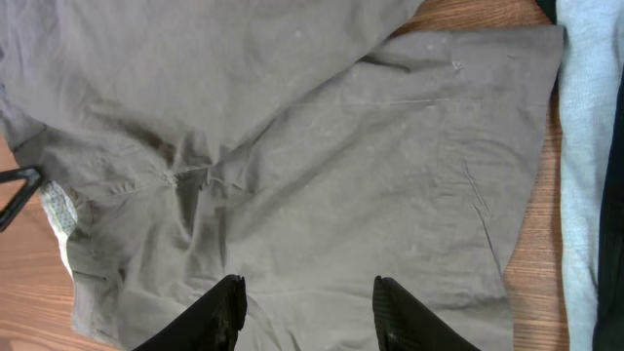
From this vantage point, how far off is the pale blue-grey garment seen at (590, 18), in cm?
17.1 centimeters.
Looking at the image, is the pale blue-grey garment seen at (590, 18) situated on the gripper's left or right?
Right.
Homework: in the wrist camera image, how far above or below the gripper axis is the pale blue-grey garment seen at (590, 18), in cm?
7.8 centimeters up.
